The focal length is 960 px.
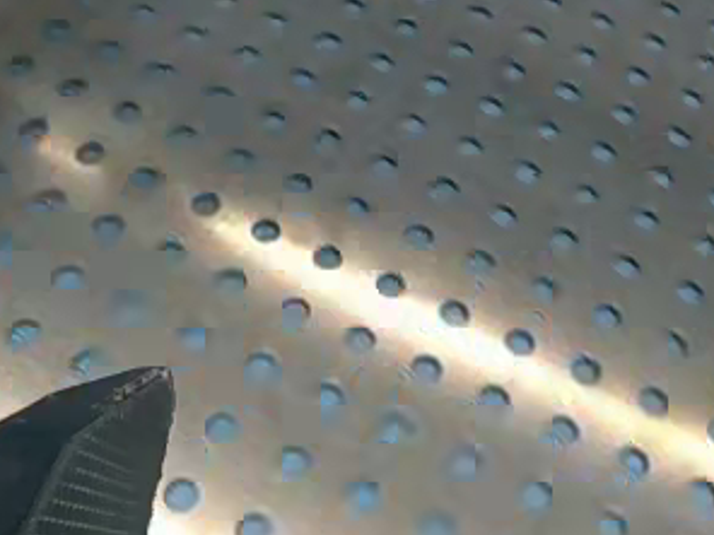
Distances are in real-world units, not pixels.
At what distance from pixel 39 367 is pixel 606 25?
0.189 metres

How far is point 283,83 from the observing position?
0.831 ft

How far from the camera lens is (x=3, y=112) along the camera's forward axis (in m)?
0.238

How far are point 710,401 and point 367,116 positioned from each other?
110 mm

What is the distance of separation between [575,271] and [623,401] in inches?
1.39

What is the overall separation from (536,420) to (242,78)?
0.118m

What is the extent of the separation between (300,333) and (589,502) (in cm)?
7.2

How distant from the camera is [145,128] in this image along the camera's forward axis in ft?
0.787

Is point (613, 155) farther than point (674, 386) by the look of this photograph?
Yes

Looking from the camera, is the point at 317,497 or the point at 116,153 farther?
the point at 116,153

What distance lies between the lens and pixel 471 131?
25.2 centimetres

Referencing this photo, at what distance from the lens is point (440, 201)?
0.787ft

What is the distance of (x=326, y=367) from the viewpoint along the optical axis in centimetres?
20.9

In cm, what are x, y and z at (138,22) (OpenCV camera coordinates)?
(-5.9, -6.6, 26.1)

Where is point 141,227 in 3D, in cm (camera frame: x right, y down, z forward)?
(-5.0, -0.9, 22.3)

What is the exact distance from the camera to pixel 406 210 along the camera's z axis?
0.234 m

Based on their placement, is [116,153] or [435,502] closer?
[435,502]

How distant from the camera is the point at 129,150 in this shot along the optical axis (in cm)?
23.5

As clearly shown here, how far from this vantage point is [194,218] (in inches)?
8.94

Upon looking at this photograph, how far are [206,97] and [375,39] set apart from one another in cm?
5.1

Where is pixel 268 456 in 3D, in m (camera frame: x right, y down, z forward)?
(-0.018, 0.039, 0.196)
